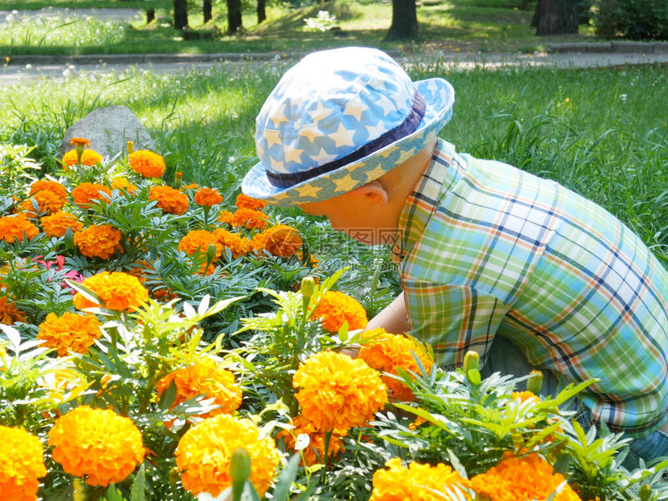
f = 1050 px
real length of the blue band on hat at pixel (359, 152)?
18.0 centimetres
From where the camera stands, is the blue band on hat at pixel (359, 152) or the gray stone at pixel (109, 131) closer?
The blue band on hat
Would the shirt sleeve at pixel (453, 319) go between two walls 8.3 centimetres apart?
No
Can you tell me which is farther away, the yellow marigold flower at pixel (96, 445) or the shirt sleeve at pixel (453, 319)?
The shirt sleeve
